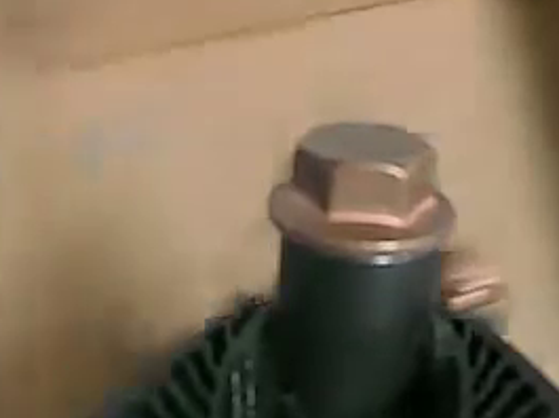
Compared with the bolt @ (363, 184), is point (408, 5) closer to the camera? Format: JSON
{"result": false}
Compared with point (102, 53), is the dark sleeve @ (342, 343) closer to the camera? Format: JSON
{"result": true}
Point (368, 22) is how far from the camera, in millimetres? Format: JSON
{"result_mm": 247}
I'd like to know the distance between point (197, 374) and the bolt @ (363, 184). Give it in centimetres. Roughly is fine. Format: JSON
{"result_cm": 3}
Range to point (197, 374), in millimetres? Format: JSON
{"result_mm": 113}
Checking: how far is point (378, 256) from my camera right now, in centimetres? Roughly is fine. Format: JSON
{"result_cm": 11}
